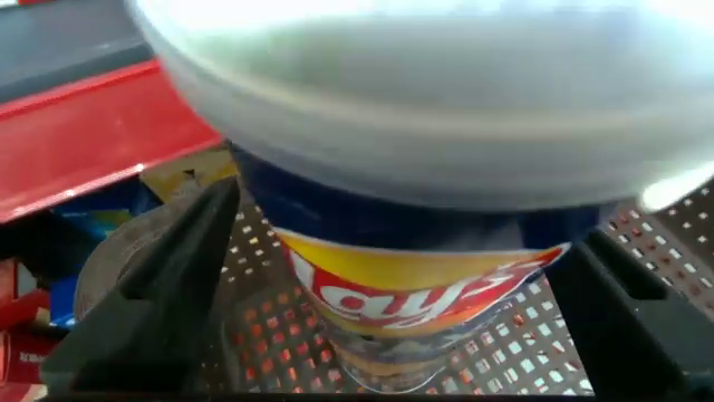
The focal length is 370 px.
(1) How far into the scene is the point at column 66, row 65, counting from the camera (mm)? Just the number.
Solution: 155
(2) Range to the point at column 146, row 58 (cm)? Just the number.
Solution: 16.6
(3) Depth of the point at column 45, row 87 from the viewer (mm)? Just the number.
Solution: 158
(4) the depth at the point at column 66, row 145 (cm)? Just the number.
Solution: 14.7
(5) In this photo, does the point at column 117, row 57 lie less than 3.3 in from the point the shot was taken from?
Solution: no
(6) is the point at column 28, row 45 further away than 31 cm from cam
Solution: no
